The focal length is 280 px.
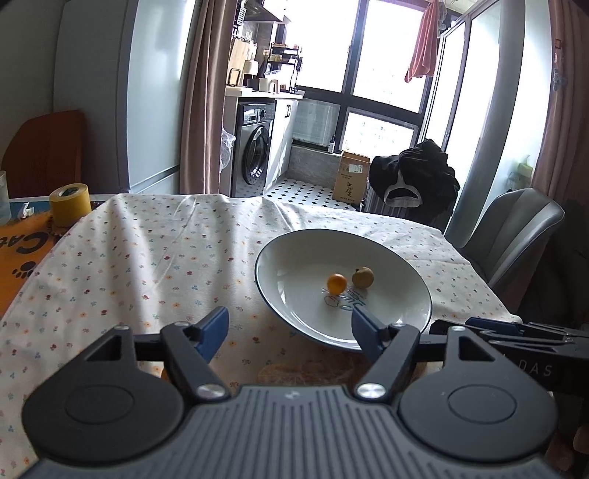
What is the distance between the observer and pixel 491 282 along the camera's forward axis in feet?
2.70

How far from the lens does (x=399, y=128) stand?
2471 millimetres

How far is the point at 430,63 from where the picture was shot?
4.800 ft

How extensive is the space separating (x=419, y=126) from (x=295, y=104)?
1.26m

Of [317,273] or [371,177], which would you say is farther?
[371,177]

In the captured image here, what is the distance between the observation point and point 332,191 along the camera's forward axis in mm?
2727

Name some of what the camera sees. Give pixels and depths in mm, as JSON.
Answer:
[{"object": "grey chair", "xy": [515, 231], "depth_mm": 857}, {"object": "small orange fruit", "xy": [337, 282], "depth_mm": 313}, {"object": "yellow tape roll", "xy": [70, 204], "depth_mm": 341}, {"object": "white plate", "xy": [294, 254], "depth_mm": 347}, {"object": "brownish round fruit", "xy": [363, 277], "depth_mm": 331}]

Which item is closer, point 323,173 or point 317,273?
point 317,273

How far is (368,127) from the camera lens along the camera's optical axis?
8.428 ft

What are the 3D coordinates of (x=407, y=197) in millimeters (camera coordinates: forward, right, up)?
(1163, 536, 222)

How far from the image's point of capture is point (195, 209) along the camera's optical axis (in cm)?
46.1

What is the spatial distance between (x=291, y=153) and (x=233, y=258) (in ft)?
8.75

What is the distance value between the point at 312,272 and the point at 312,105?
106.81 inches

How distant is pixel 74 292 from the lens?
9.65 inches

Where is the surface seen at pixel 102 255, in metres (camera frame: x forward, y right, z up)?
(0.309, -0.256, -0.014)

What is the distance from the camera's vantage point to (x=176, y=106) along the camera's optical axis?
952mm

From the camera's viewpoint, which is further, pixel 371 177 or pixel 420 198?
pixel 371 177

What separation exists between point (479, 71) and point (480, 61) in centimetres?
7.9
